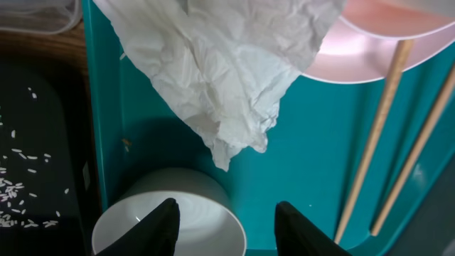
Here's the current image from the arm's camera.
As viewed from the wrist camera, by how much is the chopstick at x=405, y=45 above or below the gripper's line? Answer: Move 5.6cm up.
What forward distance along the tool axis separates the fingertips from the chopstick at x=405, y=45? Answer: 7.8cm more.
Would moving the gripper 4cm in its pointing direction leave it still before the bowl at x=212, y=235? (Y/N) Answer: Y
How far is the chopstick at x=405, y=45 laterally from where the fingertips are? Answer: 11.0cm right or so.
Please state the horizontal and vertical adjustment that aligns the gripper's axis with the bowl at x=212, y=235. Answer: 1.5cm left and 12.1cm down, then it's aligned.
